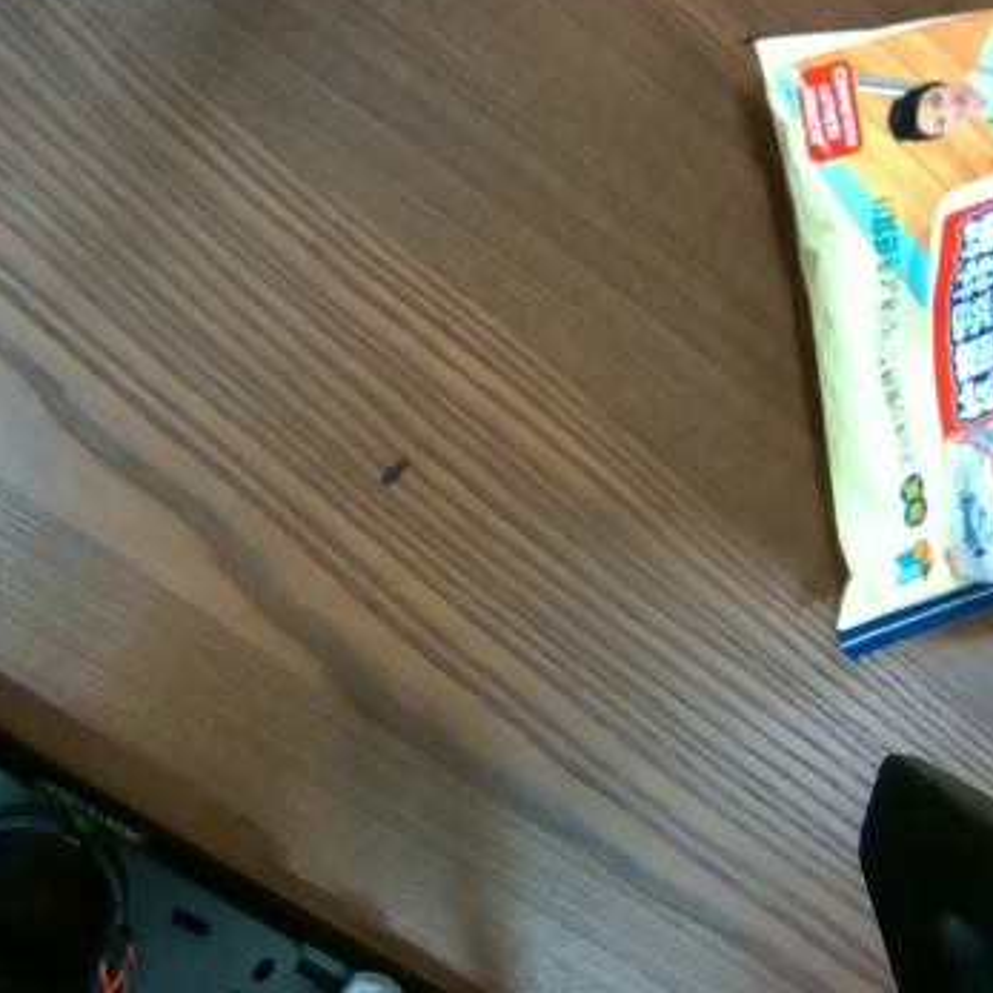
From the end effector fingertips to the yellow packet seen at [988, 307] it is 13 in.
